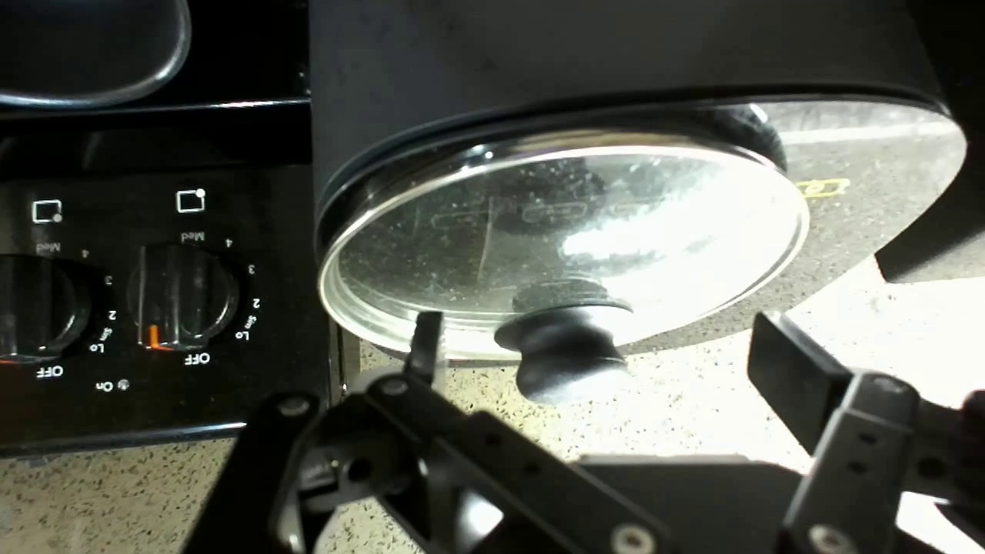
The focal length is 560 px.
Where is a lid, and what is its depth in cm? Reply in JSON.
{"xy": [641, 221], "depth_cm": 19.5}
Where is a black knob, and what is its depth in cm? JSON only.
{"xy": [46, 306], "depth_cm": 27.0}
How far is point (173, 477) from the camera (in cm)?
38.6
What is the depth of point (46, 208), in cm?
29.7
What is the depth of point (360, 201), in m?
0.176
